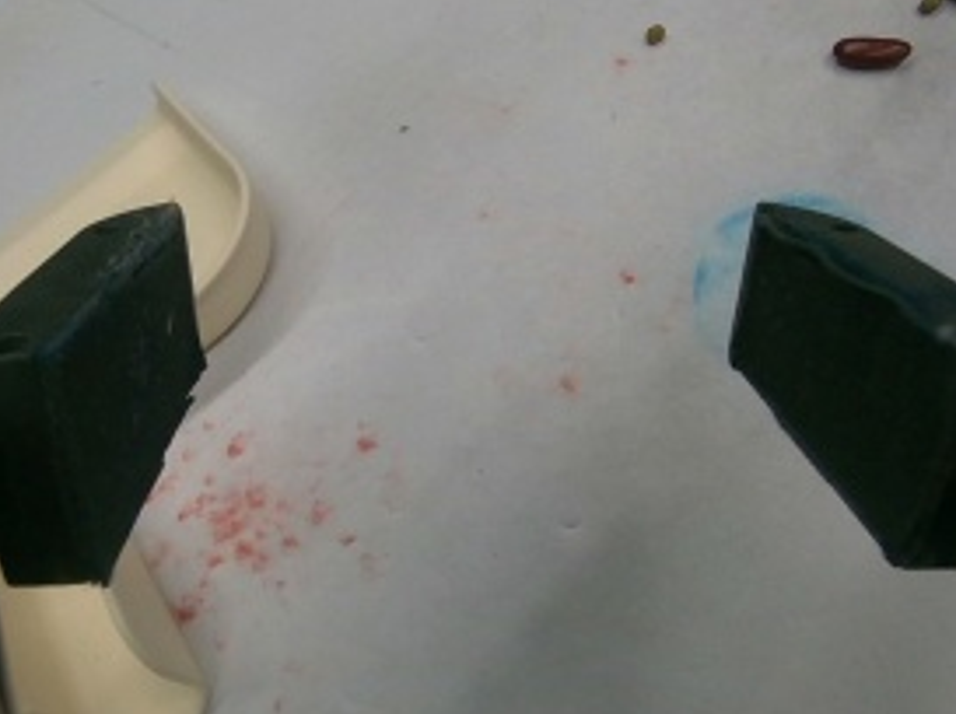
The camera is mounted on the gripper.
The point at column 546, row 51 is 0.0 cm above the table.
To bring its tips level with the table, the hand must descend 6.2 cm.
